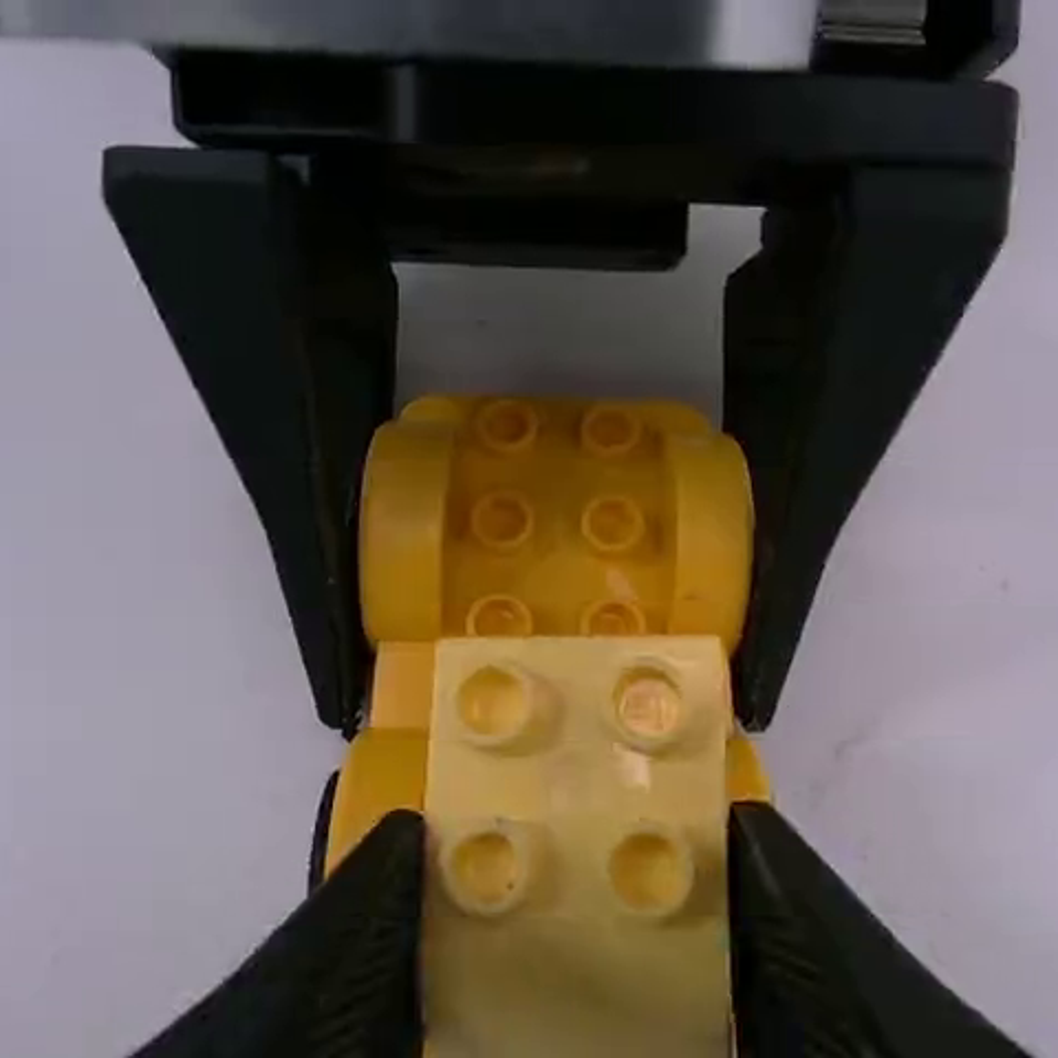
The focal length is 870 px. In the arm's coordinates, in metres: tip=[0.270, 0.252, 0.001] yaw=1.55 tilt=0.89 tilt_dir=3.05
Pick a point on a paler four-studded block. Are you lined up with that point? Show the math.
Paler four-studded block: pixel (578, 759)
Spot straight below the gripper: (584, 856)
Offset right in the image: about -0.001 m
Offset up in the image: about 0.009 m
Image right, in the arm's axes = (cos(yaw), sin(yaw)) = (cos(1.55), sin(1.55)) = (0.021, 1.000)
Image up, in the arm's axes = (-sin(yaw), cos(yaw)) = (-1.000, 0.021)
Move = offset right * image right + offset up * image up = -0.001 * (0.021, 1.000) + 0.009 * (-1.000, 0.021) = (-0.009, -0.001) m
New position = tip + move = (0.270, 0.252) + (-0.009, -0.001) = (0.261, 0.251) m
Length of the move = sqrt((-0.009)^2 + (-0.001)^2) = 0.009 m
Lined up (within 0.02 m)? 0.009 < 0.02, so yes
